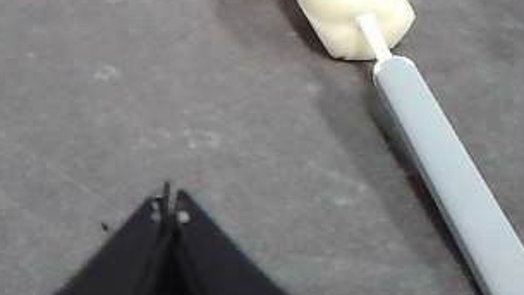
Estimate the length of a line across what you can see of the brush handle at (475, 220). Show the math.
True size ≈ 1.9 cm
Edges: (451, 234), (500, 208)
Size in pixels = √((500 - 451)² + (234 - 208)²) = 55 px
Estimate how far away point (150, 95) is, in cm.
37.3
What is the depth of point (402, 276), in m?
0.275
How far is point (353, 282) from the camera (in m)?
0.273
